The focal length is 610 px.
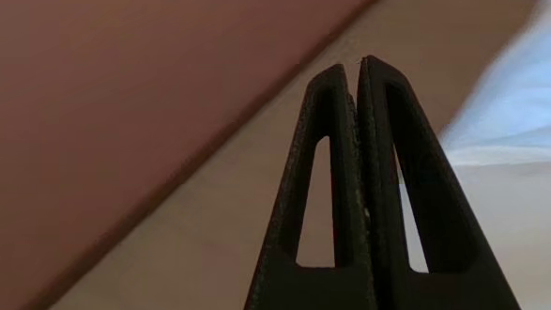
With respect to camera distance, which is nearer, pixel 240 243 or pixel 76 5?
pixel 76 5

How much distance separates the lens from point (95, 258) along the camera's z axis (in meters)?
1.20

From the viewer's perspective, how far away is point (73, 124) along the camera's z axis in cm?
102.6

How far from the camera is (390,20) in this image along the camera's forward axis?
1.84 m

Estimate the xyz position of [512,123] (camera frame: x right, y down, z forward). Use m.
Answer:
(0.237, -0.032, 0.600)

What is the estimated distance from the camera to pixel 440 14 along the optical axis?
6.062 feet

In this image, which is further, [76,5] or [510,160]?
[76,5]

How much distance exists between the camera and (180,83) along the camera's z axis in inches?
47.89

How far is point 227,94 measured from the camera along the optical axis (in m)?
1.36

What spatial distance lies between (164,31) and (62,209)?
36.4cm

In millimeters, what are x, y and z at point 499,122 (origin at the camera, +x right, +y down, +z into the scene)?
(229, -33, 611)

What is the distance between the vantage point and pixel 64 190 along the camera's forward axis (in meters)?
1.06

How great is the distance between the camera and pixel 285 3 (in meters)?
1.43

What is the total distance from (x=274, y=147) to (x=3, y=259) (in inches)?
24.78

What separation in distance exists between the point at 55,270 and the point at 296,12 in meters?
0.80

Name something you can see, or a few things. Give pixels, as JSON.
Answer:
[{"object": "floor strip", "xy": [275, 157]}]

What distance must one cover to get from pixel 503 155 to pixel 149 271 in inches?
33.43

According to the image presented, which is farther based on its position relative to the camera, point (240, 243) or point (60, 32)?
point (240, 243)
